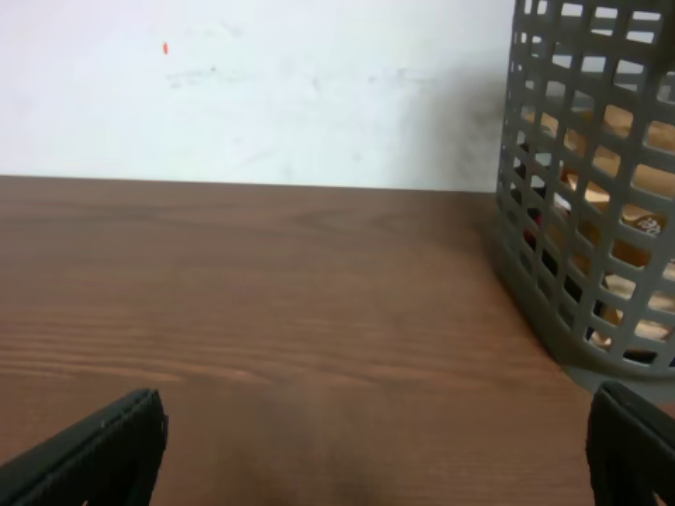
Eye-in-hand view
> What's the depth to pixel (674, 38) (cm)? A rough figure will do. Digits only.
20
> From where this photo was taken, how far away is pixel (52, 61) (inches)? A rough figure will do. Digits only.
21
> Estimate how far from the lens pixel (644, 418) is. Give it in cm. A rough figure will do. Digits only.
7
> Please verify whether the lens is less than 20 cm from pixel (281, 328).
No
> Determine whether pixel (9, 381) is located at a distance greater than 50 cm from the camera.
No
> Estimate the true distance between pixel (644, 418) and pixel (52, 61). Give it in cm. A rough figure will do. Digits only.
66
